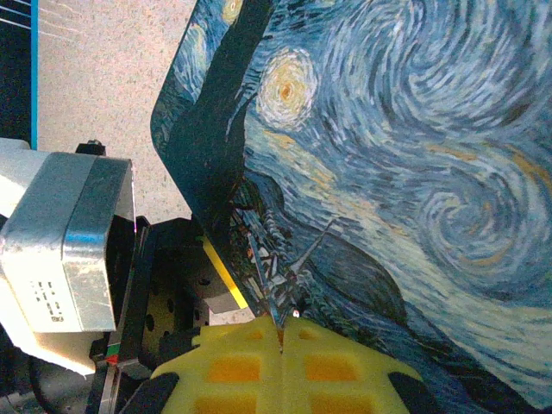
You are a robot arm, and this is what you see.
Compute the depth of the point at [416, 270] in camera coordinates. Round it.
Roughly 7 cm from the viewpoint.
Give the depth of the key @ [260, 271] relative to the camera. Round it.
It's 11 cm away.
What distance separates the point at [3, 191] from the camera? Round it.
Looks like 9 cm.
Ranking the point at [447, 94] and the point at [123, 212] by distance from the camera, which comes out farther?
The point at [123, 212] is the more distant one.
